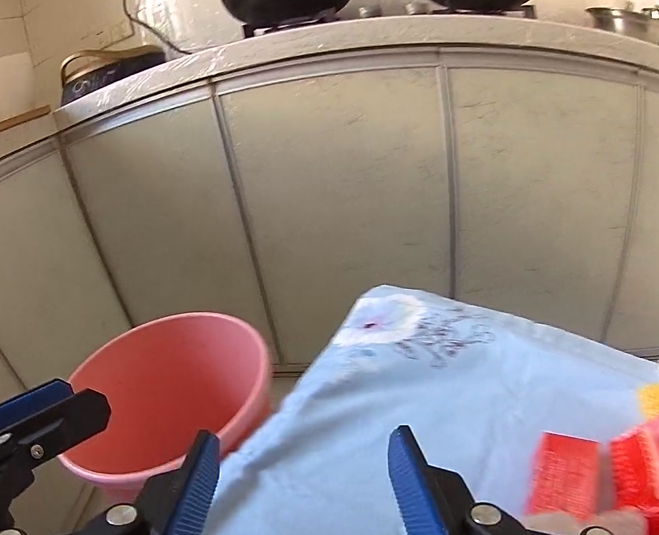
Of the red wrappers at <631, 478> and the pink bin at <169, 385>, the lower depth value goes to the red wrappers.
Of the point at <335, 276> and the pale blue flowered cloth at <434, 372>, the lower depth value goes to the pale blue flowered cloth at <434, 372>.
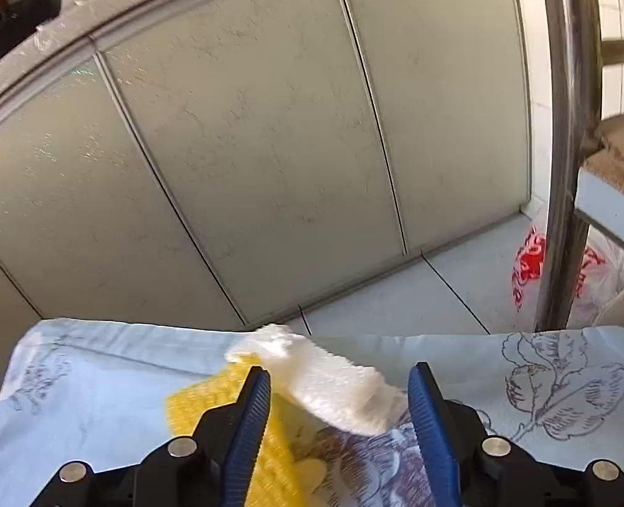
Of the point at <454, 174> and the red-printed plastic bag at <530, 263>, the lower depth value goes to the red-printed plastic bag at <530, 263>.
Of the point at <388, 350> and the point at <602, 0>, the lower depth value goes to the point at <388, 350>.
